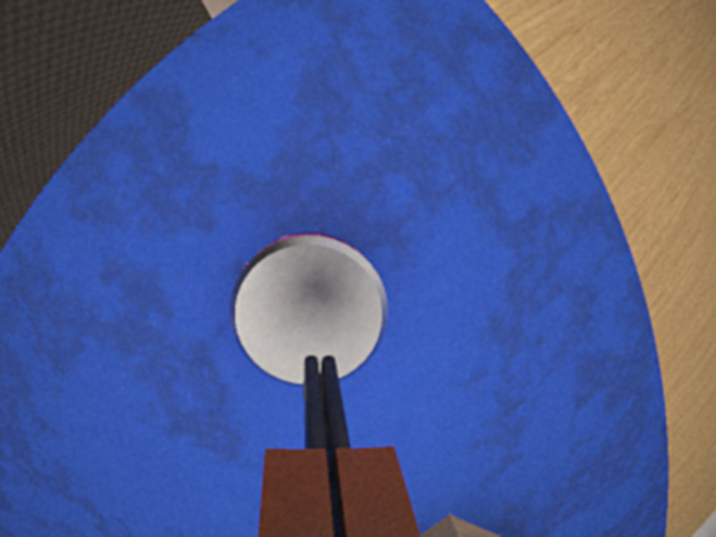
> Which lies at a shorter distance from the camera: the can @ x=308, y=306 or the spot at x=39, y=464?
A) the can @ x=308, y=306
B) the spot at x=39, y=464
A)
> Range to the spot at x=69, y=240?
A) 102 mm
B) 55 mm
C) 189 mm
C)
> please estimate depth for the spot at x=129, y=60
A) 950 mm
B) 1750 mm
C) 3224 mm
D) 516 mm
D)
> How far away from the viewer does the spot at x=181, y=325 sit?
A) 58 mm
B) 210 mm
C) 30 mm
D) 110 mm
B)
> nearer the camera? the spot at x=442, y=123 or the spot at x=603, y=364
A) the spot at x=603, y=364
B) the spot at x=442, y=123
B)
> Give me the depth of the spot at x=546, y=200.
A) 319 mm
B) 160 mm
C) 226 mm
C)
> How distant is the spot at x=181, y=325 from the can @ x=308, y=306?
A) 46 mm
B) 94 mm
C) 193 mm
B)
